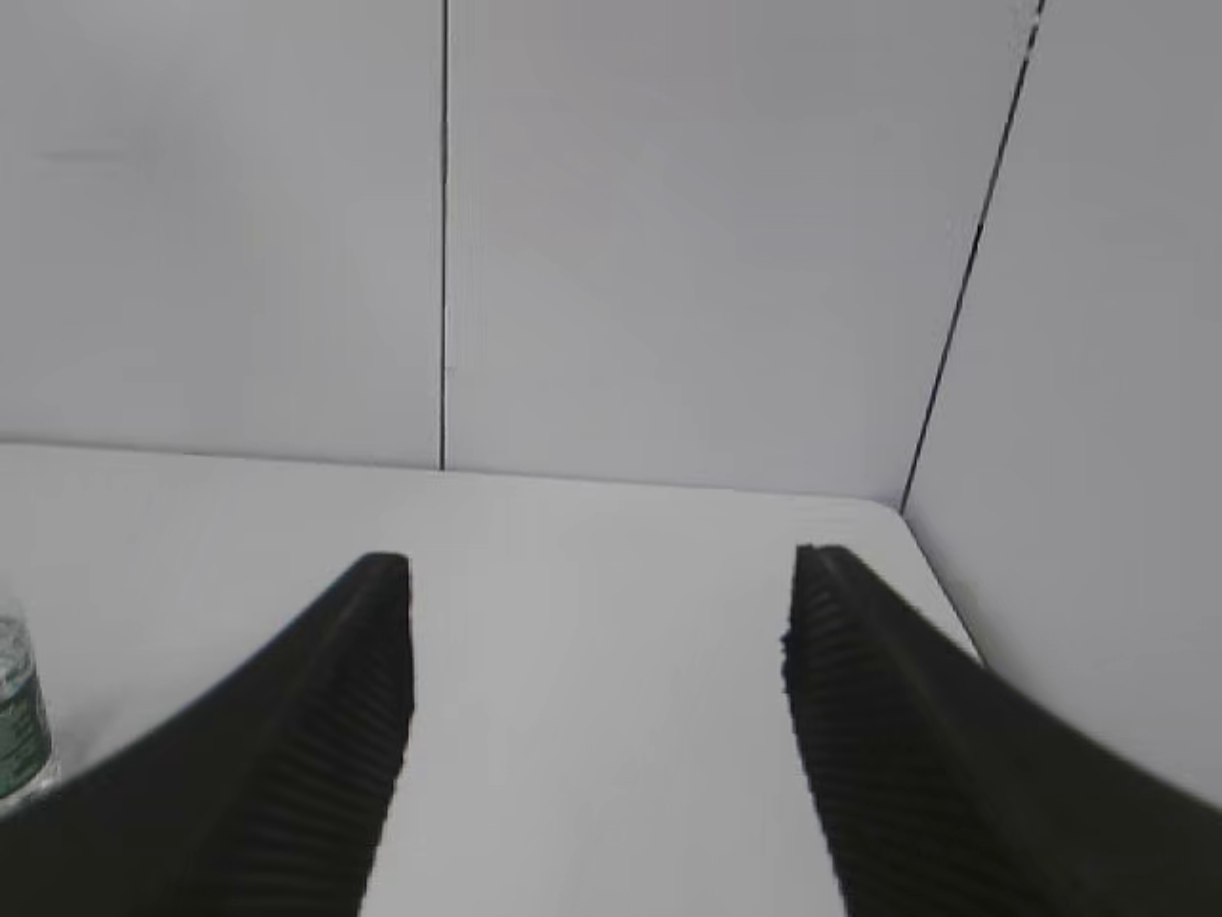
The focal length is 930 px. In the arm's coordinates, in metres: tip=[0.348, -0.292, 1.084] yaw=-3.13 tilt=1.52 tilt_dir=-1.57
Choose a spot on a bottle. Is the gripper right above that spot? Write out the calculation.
Bottle: pixel (27, 755)
Spot straight below the gripper: below the picture
Error right in the picture ≈ -0.217 m
Error up in the picture ≈ 0.223 m
Picture right, in the arm's axes = (cos(yaw), sin(yaw)) = (cos(-3.13), sin(-3.13)) = (-1.000, -0.012)
Picture up, in the arm's axes = (-sin(yaw), cos(yaw)) = (0.012, -1.000)
Move = error right × picture right + error up × picture up = -0.217 × (-1.000, -0.012) + 0.223 × (0.012, -1.000) = (0.220, -0.220) m
New position = tip + move = (0.348, -0.292) + (0.220, -0.220) = (0.568, -0.512) m
Distance to move = √(0.220² + (-0.220)²) = 0.311 m
Lined up (within 0.02 m)? 0.311 ≥ 0.02, so no
